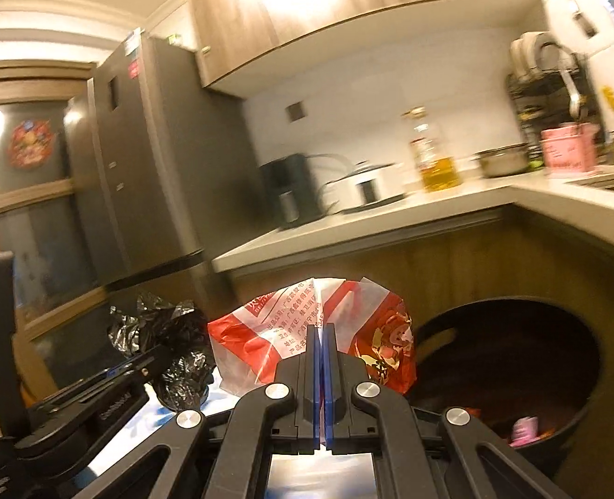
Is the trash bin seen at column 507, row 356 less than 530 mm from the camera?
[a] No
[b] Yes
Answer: b
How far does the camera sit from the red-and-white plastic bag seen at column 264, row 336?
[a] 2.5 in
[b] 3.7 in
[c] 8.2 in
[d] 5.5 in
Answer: d
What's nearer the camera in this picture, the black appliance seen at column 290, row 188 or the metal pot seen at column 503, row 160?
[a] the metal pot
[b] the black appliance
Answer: a
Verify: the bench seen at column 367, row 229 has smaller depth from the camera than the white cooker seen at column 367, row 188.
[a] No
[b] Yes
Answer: b
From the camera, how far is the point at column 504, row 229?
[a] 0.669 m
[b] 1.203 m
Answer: a
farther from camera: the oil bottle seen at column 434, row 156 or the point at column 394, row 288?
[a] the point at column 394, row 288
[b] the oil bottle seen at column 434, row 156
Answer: b
